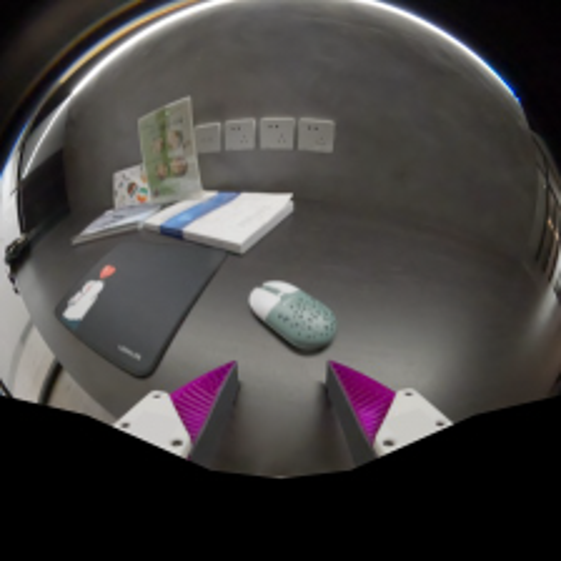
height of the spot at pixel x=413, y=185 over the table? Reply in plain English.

Its height is 4.1 inches.

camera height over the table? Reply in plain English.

It's 7.6 inches up.

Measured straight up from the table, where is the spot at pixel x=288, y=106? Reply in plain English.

Its height is 10.7 inches.

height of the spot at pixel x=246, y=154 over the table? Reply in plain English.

Its height is 5.2 inches.

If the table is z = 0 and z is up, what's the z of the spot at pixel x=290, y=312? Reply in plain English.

Its height is 1.1 inches.

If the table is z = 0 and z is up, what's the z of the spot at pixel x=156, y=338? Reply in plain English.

Its height is 0.0 inches.

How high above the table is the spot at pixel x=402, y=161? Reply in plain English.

Its height is 6.4 inches.

